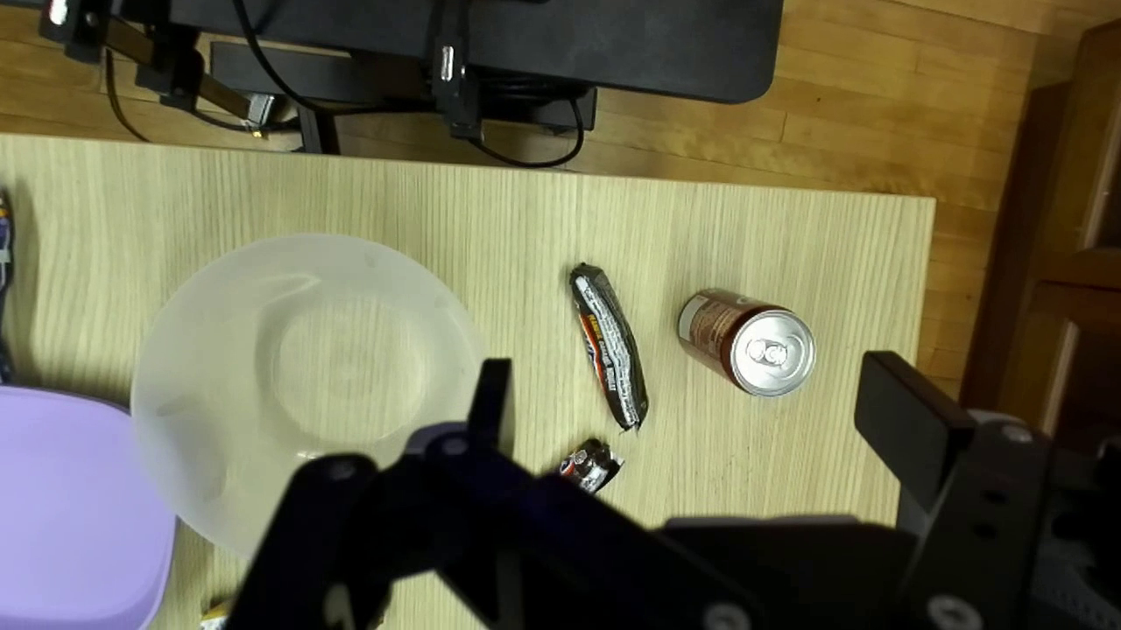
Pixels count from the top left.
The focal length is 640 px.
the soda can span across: 5cm
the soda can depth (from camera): 38cm
